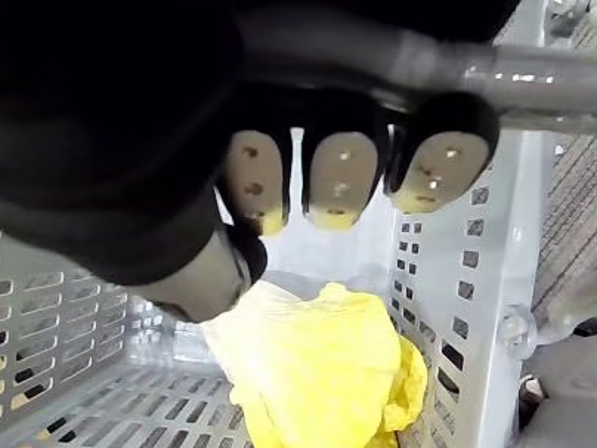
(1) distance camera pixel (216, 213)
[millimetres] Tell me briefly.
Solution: Around 81 mm.
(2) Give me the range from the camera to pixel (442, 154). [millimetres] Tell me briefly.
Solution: I'd say 82 mm.
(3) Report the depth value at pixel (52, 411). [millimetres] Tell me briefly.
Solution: I'd say 286 mm.
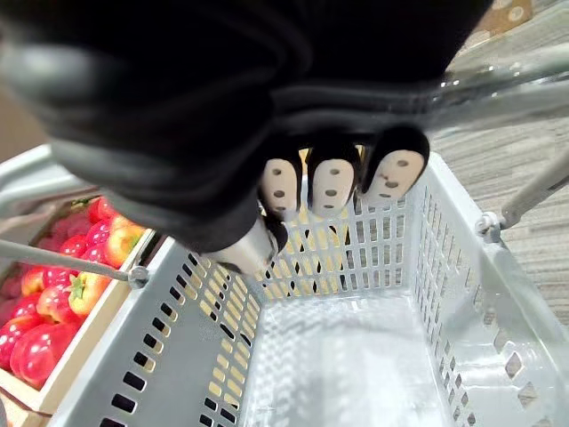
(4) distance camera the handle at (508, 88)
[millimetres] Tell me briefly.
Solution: Around 63 mm.
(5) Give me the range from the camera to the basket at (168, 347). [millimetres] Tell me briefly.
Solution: I'd say 225 mm.
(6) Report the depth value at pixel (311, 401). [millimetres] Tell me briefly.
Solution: I'd say 298 mm.
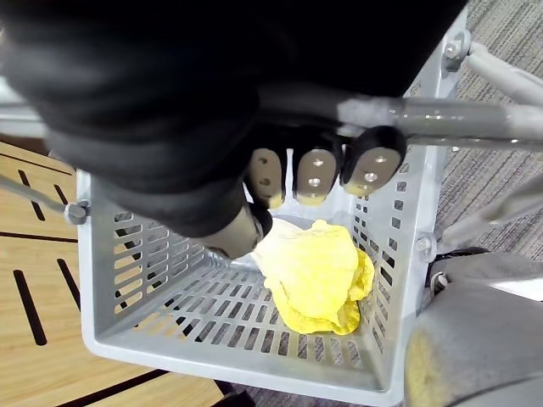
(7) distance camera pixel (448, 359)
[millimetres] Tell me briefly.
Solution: Around 131 mm.
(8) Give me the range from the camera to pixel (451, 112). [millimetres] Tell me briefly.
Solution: I'd say 70 mm.
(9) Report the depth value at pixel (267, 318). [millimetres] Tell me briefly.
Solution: I'd say 292 mm.
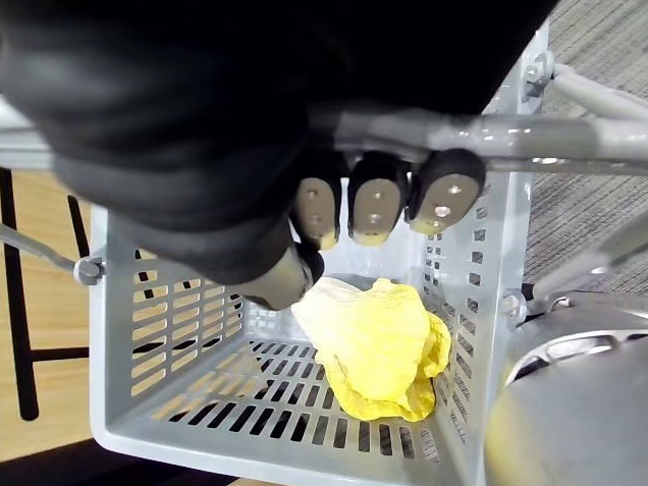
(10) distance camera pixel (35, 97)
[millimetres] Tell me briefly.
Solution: Around 40 mm.
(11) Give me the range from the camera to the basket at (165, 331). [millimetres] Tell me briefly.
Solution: I'd say 265 mm.
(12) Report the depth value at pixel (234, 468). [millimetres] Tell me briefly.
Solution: I'd say 205 mm.
